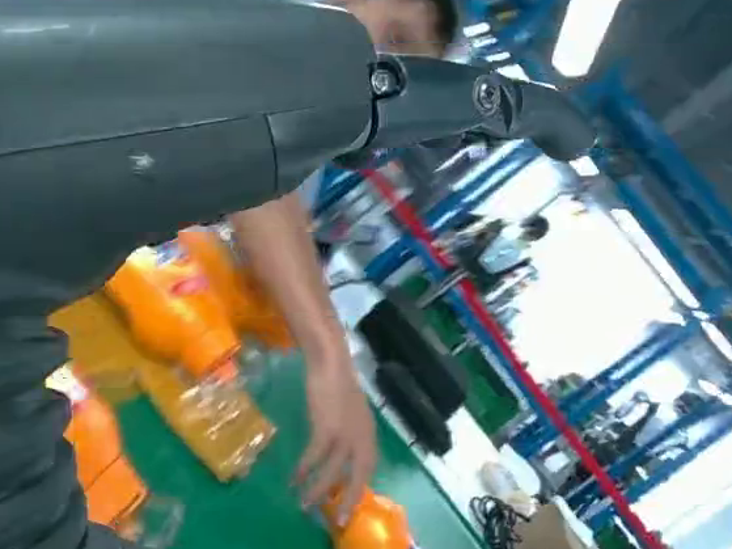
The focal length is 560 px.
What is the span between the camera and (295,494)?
581 millimetres

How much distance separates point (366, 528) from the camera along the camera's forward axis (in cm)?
53.5

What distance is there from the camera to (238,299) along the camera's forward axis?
0.682m

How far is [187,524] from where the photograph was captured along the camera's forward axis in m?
0.455

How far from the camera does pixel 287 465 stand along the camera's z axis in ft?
2.013
